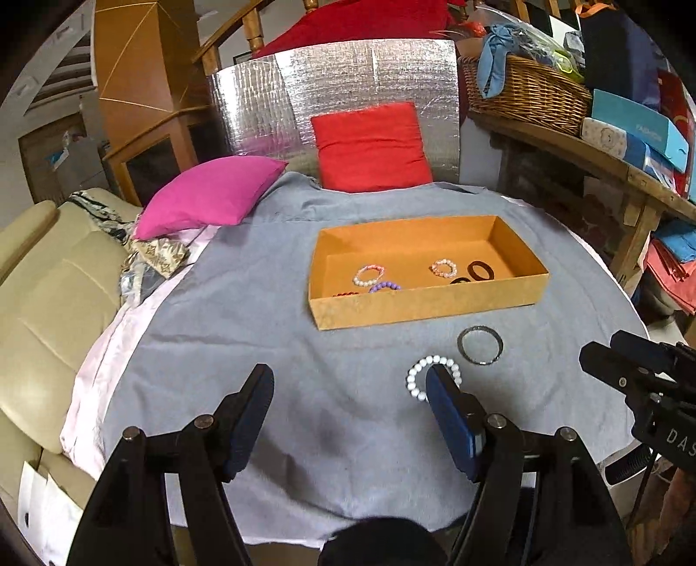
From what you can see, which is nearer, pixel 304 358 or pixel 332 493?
pixel 332 493

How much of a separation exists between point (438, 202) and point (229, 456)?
0.75 meters

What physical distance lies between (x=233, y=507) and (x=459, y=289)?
0.40 m

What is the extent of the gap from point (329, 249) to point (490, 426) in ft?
1.57

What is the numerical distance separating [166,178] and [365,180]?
2.616 feet

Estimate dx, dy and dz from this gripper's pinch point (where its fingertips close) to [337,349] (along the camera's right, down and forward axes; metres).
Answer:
(-0.014, 0.034, 0.234)

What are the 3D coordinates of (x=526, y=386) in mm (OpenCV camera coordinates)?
(225, 110, 269)

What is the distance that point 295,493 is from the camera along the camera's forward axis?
0.751ft

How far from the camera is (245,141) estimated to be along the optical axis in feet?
3.04

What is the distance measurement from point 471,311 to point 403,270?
0.479 feet

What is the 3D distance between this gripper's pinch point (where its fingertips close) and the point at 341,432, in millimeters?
187

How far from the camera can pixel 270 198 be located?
2.276ft

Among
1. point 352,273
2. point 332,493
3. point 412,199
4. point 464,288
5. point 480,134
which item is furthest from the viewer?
point 480,134

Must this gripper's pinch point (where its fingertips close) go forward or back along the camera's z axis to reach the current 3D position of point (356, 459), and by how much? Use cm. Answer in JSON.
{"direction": "forward", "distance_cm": 12.3}

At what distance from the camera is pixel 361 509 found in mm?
214

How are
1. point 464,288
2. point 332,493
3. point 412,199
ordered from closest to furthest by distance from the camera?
point 332,493, point 464,288, point 412,199

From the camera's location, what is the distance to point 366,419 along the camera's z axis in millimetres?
284

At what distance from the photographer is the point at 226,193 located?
556mm

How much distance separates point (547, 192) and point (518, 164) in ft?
0.76

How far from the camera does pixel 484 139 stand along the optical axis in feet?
3.04

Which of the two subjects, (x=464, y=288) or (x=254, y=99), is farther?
(x=254, y=99)

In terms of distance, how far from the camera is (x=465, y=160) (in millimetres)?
1006

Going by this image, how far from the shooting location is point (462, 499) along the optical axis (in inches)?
7.85

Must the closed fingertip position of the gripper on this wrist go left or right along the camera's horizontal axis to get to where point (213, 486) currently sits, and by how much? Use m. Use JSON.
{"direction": "left", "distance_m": 0.033}

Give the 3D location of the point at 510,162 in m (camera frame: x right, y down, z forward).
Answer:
(0.741, -0.626, 0.939)

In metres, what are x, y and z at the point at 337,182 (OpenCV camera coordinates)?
(-0.037, -0.406, 0.866)

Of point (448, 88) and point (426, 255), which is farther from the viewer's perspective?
point (448, 88)
